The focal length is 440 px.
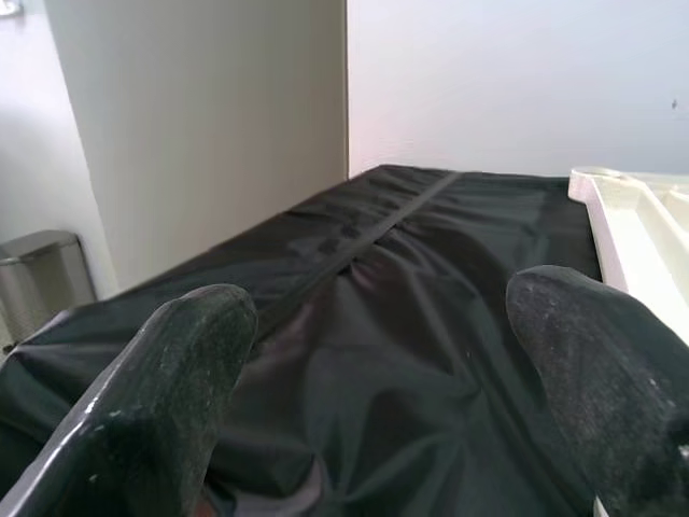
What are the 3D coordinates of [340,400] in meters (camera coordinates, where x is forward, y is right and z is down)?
(0.210, -0.002, 0.070)

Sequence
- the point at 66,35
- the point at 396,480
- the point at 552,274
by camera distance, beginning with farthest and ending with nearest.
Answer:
1. the point at 66,35
2. the point at 396,480
3. the point at 552,274

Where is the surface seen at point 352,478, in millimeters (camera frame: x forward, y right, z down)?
(178, 3, 92)

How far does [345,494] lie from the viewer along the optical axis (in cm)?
17.2

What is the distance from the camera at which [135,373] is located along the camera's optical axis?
0.06 metres

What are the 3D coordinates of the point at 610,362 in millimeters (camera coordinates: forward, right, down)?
(65, 40, 16)

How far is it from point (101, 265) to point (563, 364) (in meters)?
1.07

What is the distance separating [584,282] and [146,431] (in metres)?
0.08

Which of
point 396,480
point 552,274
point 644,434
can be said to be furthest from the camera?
point 396,480

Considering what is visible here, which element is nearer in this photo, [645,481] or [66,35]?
[645,481]

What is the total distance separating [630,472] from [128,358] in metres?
0.08

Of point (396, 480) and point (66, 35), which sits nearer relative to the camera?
point (396, 480)

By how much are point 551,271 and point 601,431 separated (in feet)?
0.11

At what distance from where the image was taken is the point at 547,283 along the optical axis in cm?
8.6

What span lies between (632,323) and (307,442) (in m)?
0.16

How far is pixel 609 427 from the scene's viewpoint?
6.6cm

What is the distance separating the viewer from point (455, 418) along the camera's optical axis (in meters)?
0.20

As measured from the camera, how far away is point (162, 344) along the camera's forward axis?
0.225ft

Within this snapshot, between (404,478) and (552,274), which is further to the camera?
(404,478)

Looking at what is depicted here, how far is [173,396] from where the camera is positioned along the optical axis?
0.06m

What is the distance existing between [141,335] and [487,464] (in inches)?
6.21

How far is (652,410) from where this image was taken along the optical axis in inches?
2.26

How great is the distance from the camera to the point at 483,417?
0.649 feet
